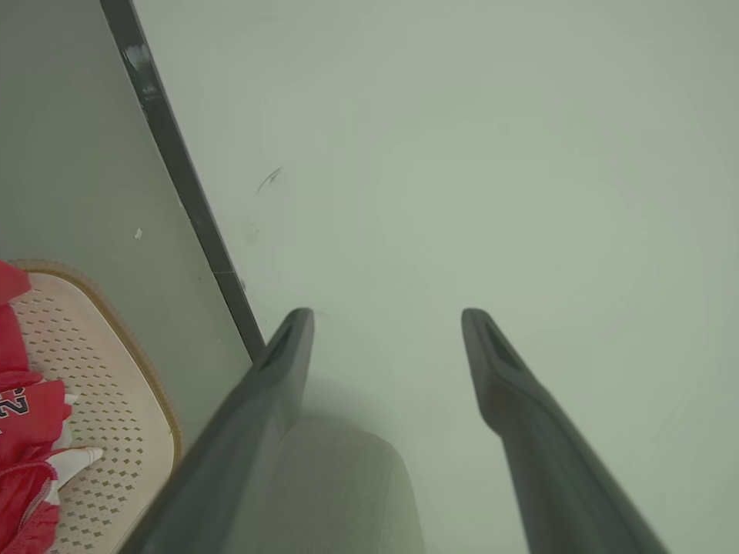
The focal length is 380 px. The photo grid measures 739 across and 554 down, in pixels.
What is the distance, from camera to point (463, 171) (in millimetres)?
517

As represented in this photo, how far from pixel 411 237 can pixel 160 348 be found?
41.7 centimetres

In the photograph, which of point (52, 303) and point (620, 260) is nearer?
point (52, 303)

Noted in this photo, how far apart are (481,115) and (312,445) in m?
0.599

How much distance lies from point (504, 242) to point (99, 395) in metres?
0.539

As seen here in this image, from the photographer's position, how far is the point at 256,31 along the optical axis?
48.2 cm

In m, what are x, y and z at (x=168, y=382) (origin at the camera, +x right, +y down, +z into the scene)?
(-0.308, 0.163, 0.598)

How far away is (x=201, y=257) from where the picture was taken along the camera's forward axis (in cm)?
67.8

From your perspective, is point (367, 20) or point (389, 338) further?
point (389, 338)

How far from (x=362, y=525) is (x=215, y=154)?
1.972 ft

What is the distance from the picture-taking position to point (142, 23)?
50.7 centimetres

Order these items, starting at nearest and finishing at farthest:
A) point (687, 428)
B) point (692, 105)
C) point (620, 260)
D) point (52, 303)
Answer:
point (52, 303) < point (692, 105) < point (620, 260) < point (687, 428)

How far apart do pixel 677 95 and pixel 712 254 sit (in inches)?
9.21

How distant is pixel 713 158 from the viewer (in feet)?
1.408

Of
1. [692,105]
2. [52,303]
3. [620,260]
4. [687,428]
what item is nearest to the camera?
[52,303]

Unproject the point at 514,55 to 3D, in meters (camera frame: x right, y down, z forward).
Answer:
(0.174, -0.267, 0.431)

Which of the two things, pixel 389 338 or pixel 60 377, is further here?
pixel 389 338

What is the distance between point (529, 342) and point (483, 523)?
0.614 metres

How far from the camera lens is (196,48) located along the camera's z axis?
0.510 m

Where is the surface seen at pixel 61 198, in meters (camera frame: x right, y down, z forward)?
(-0.365, -0.093, 0.452)

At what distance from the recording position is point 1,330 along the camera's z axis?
34.2 centimetres

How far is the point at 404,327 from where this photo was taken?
2.236ft

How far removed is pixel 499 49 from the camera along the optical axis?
0.432m
